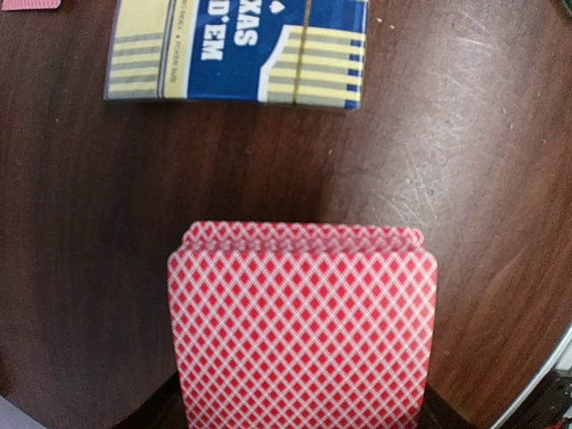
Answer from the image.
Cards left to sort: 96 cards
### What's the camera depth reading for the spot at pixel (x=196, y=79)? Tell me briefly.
3.4 in from the camera.

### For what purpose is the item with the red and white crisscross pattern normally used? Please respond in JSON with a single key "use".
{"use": "playing card games"}

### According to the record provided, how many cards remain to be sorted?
96 cards

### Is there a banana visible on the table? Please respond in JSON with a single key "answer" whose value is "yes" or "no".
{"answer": "no"}

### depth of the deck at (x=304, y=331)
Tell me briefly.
Looks like 2.4 in.

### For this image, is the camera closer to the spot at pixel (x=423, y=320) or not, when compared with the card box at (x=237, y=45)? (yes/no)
yes

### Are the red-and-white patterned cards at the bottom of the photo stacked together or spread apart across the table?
Stacked together

